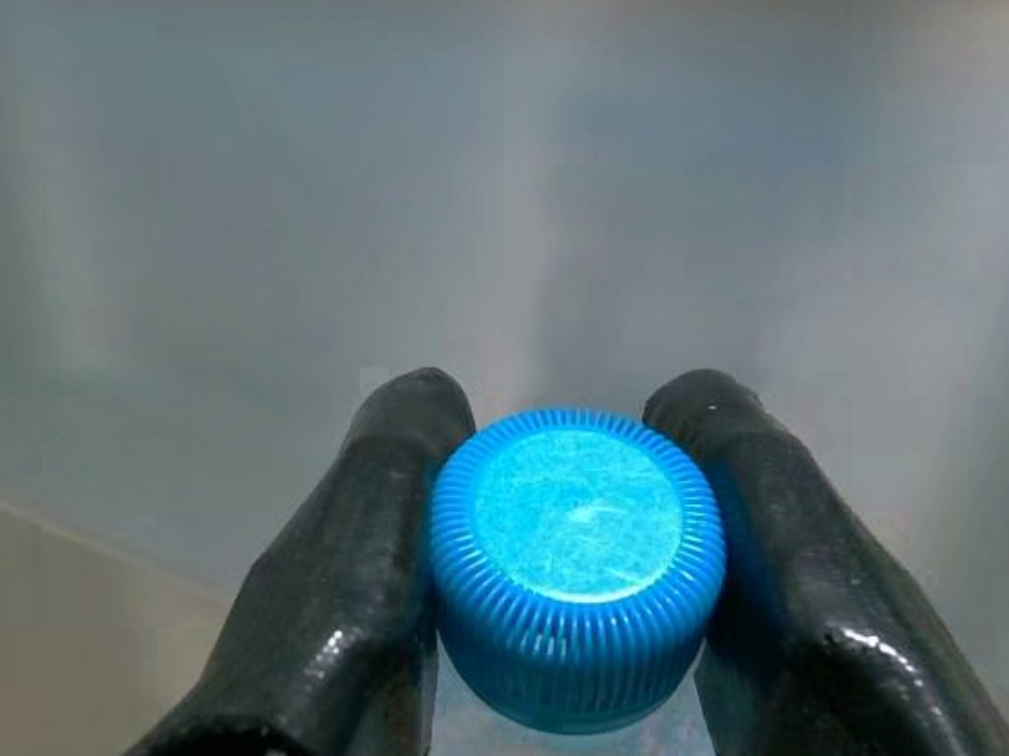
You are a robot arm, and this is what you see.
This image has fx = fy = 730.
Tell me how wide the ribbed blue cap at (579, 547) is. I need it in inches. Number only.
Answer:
1.1
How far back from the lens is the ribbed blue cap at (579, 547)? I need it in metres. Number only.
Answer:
0.066
